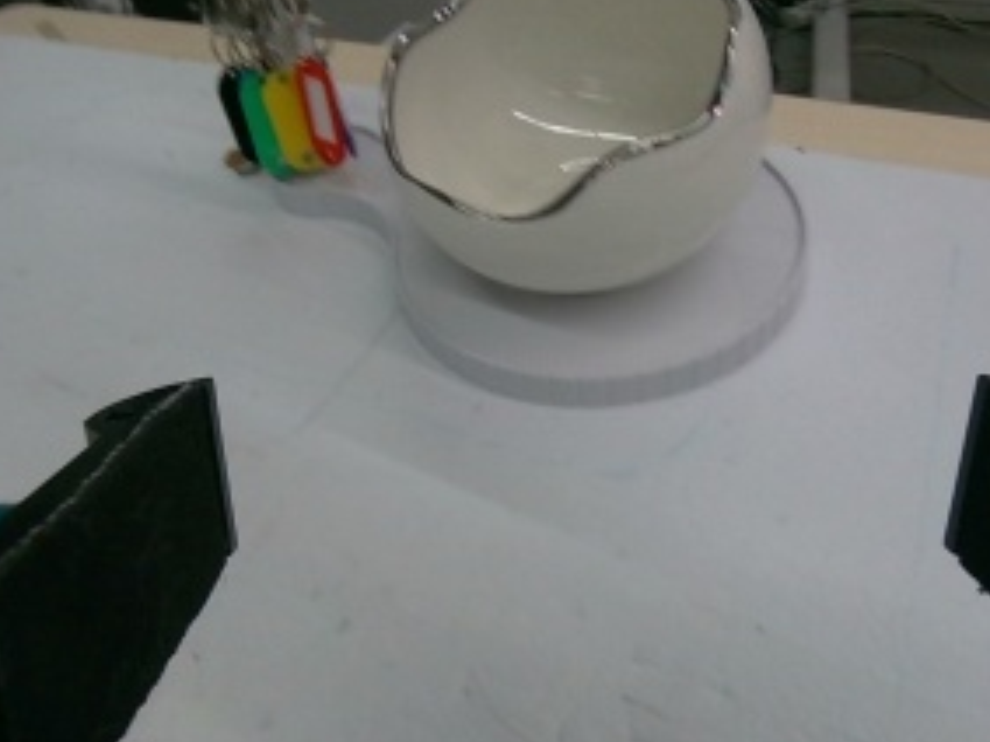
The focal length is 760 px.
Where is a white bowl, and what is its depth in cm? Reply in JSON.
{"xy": [575, 89], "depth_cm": 30.8}
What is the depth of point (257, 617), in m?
0.231
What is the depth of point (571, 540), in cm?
23.7
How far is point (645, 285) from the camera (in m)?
0.288
